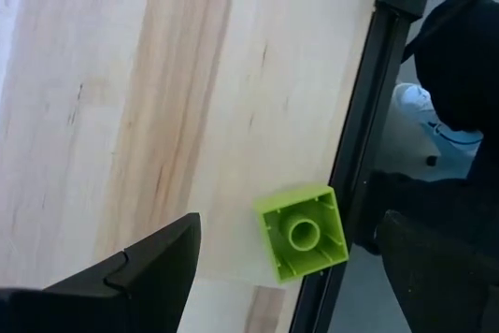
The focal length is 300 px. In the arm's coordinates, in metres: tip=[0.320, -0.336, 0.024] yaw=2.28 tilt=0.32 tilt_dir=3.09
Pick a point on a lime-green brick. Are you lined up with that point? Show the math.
Lime-green brick: pixel (303, 232)
Spot straight below the gripper: (274, 209)
Gap right in the picture: about 0.011 m
Gap up in the picture: about -0.010 m
Picture right, in the arm's axes = (cos(yaw), sin(yaw)) = (cos(2.28), sin(2.28)) = (-0.651, 0.759)
Picture up, in the arm's axes = (-sin(yaw), cos(yaw)) = (-0.759, -0.651)
Move = gap right * picture right + gap up * picture up = 0.011 * (-0.651, 0.759) + (-0.010) * (-0.759, -0.651) = (0.000, 0.015) m
Goal = tip + move = (0.320, -0.336) + (0.000, 0.015) = (0.320, -0.321) m
Distance to move = sqrt(0.000^2 + 0.015^2) = 0.015 m
Lined up (within 0.02 m)? 0.015 < 0.02, so yes
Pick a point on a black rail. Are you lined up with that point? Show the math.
Black rail: pixel (352, 160)
Spot straight below the gripper: (274, 209)
Gap right in the picture: about 0.043 m
Gap up in the picture: about 0.020 m
Picture right, in the arm's axes = (cos(yaw), sin(yaw)) = (cos(2.28), sin(2.28)) = (-0.651, 0.759)
Picture up, in the arm's axes = (-sin(yaw), cos(yaw)) = (-0.759, -0.651)
Move = gap right * picture right + gap up * picture up = 0.043 * (-0.651, 0.759) + 0.020 * (-0.759, -0.651) = (-0.043, 0.020) m
Goal = tip + move = (0.320, -0.336) + (-0.043, 0.020) = (0.277, -0.316) m
Distance to move = sqrt((-0.043)^2 + 0.020^2) = 0.047 m
Lined up (within 0.02 m)? 0.047 >= 0.02, so no
